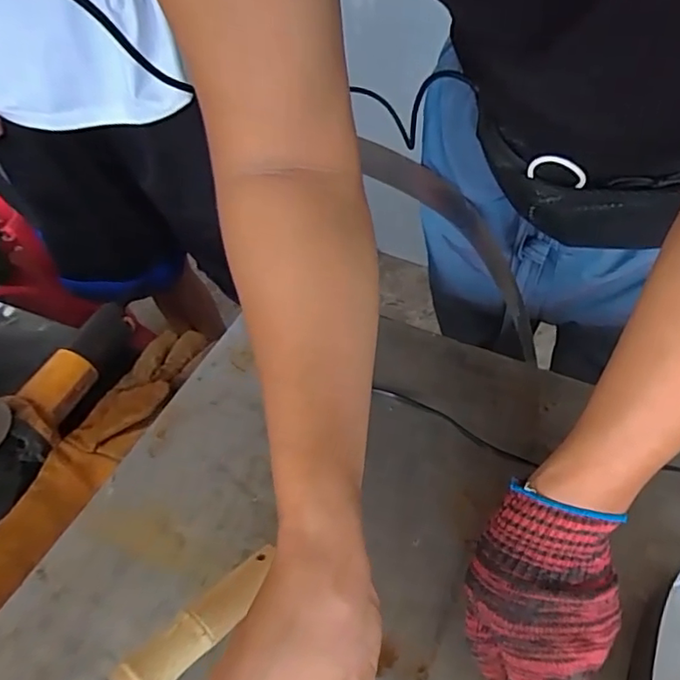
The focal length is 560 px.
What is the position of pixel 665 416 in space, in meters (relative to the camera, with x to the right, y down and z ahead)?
(0.170, 0.040, 0.275)

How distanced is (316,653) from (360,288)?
0.207 metres

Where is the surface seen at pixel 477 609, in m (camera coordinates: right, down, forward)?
(0.080, 0.157, 0.310)

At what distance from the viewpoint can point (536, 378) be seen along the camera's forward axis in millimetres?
476

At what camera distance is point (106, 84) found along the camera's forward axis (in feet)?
2.371

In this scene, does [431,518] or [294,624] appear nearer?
[294,624]

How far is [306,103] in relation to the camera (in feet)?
1.025

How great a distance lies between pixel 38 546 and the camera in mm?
639

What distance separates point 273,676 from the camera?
237 millimetres

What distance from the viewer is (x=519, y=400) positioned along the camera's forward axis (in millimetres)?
467

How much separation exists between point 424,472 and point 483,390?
9.7 centimetres

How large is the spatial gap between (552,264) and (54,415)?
1.940 ft

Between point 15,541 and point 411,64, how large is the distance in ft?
2.177

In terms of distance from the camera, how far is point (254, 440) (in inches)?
18.94

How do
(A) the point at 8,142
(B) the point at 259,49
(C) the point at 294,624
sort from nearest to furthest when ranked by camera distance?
(C) the point at 294,624
(B) the point at 259,49
(A) the point at 8,142

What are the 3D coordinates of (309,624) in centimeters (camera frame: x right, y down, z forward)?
(-1.3, 12.7, 24.3)

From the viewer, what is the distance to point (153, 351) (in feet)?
2.499

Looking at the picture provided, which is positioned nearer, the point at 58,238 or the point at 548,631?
the point at 548,631

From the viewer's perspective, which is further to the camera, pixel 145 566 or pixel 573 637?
pixel 145 566

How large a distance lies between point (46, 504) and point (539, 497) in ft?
1.886

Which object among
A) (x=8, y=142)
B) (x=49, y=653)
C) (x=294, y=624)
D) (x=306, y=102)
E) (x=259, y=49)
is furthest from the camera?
(x=8, y=142)

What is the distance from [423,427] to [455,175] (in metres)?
0.267

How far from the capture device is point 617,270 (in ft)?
1.749
